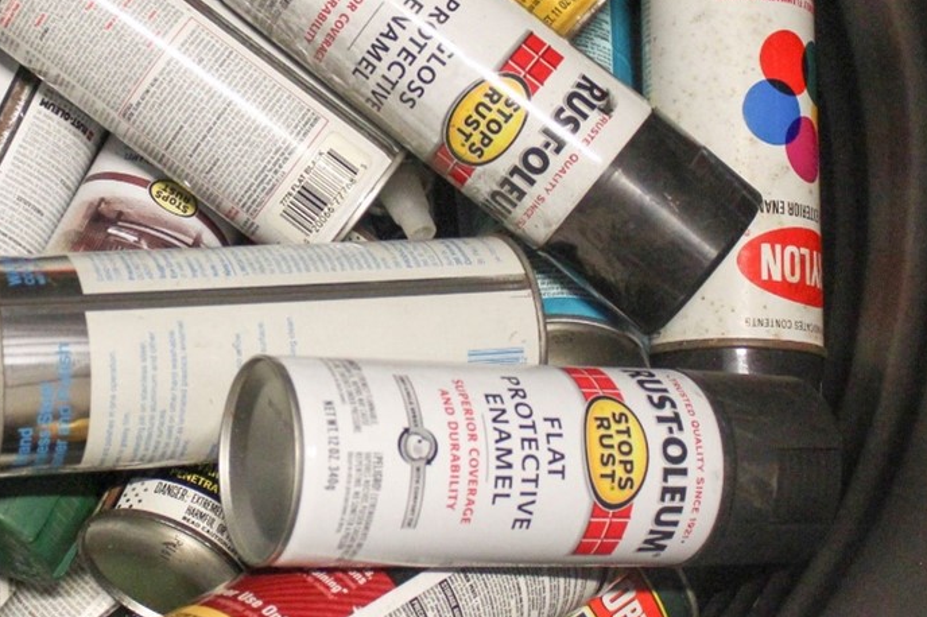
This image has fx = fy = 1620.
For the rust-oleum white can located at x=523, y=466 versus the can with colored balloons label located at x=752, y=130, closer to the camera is the rust-oleum white can.
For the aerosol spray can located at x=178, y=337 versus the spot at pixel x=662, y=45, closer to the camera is the aerosol spray can located at x=178, y=337.
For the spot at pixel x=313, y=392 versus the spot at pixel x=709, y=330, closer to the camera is the spot at pixel x=313, y=392.
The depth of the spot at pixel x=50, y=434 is 50.5 centimeters.
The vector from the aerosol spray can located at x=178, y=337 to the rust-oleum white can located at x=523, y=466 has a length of 11.4 centimeters.
